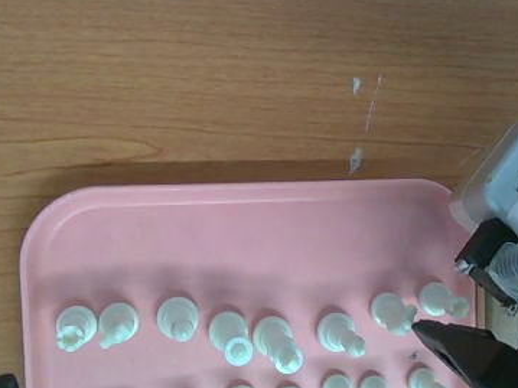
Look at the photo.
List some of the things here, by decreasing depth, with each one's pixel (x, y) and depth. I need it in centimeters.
white plastic fitting: [336, 333]; 27.9 cm
white plastic fitting: [273, 336]; 26.9 cm
white plastic fitting: [228, 332]; 26.6 cm
white plastic fitting: [178, 318]; 25.9 cm
white plastic fitting: [75, 325]; 25.0 cm
white plastic fitting: [119, 322]; 25.0 cm

